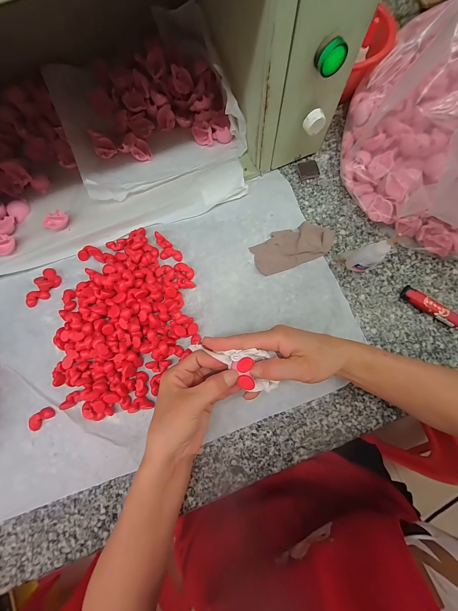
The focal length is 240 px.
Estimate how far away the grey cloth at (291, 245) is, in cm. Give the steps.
Edge pixels: (254, 264), (334, 232)
Real size ≈ 12.0 cm
Apparent size = sqrt((334 - 254)^2 + (264 - 232)^2) = 86 px
Distance = focal length * real size / apparent size = 240 * 12.0 / 86 = 33.5 cm
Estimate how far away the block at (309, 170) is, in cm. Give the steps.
Edge pixels: (297, 173), (318, 167)
Real size ≈ 3.3 cm
Apparent size = sqrt((318 - 297)^2 + (173 - 167)^2) = 22 px
Distance = focal length * real size / apparent size = 240 * 3.3 / 22 = 36.0 cm
